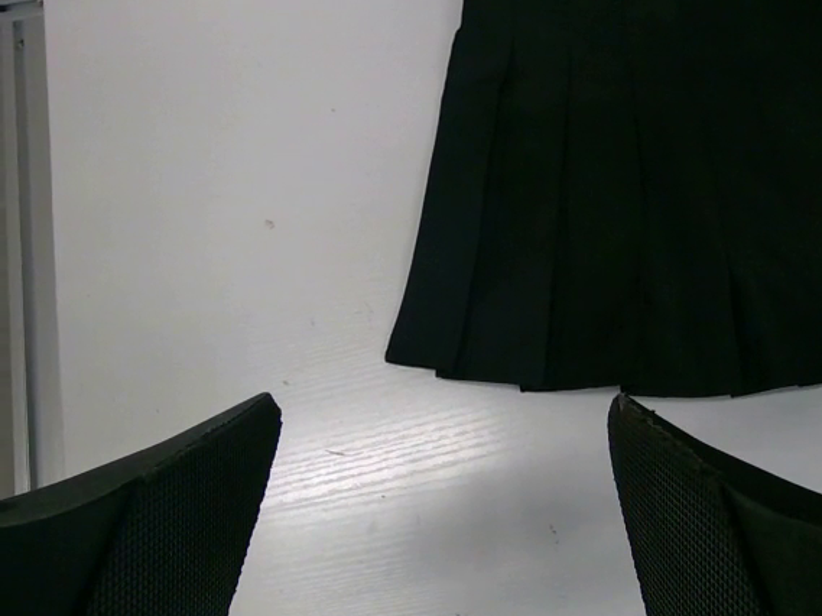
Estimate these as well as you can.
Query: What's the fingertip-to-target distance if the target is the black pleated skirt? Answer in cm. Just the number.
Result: 30.3
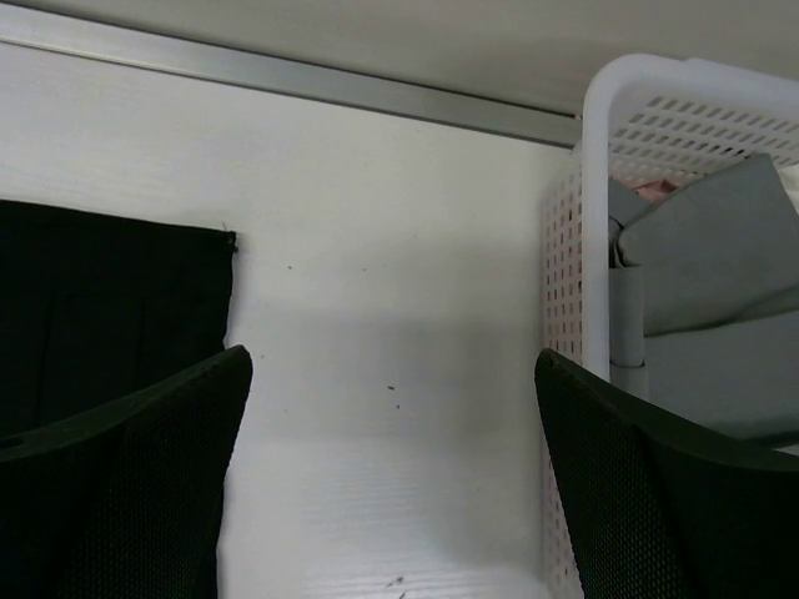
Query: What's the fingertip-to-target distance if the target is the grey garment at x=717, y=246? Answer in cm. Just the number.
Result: 24.1
